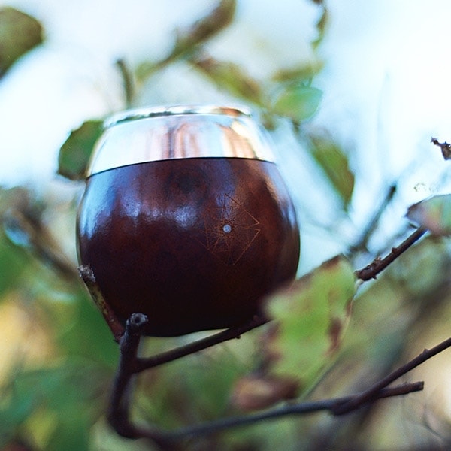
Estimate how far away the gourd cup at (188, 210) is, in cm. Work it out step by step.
Endpoints: (188, 107), (188, 335)
True span ≈ 8.1 cm
Apparent span = 335 − 107 = 228 px
Focal length ≈ 1450 px
Depth = focal length × true span ÷ apparent span = 1450 × 8.1 ÷ 228 = 51.5 cm
